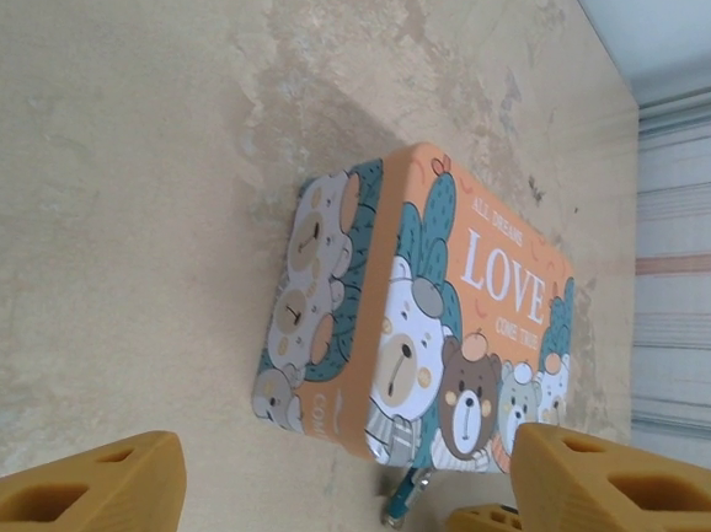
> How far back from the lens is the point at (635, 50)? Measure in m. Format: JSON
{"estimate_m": 0.760}
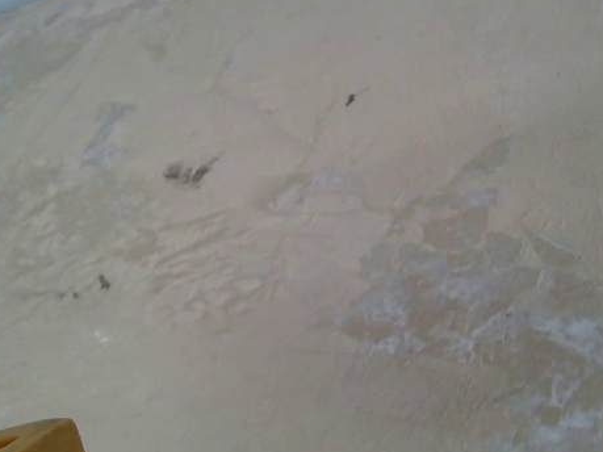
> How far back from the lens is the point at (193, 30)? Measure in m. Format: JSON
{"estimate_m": 0.376}
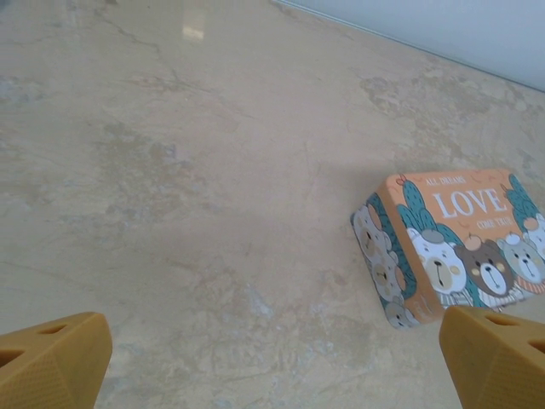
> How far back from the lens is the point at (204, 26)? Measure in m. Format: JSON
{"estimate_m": 0.453}
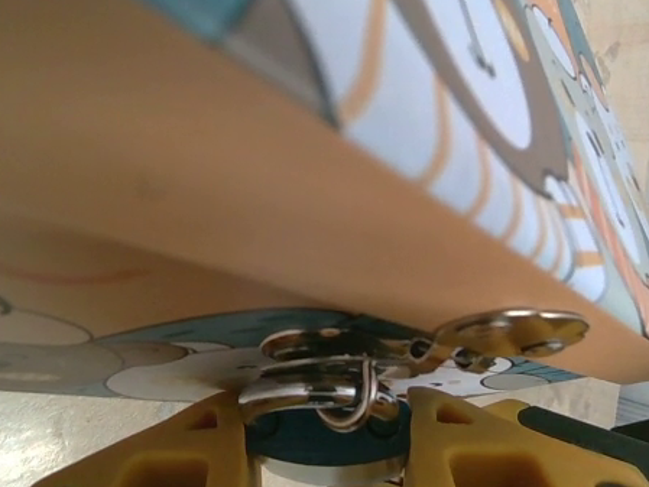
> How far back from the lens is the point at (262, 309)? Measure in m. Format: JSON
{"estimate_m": 0.061}
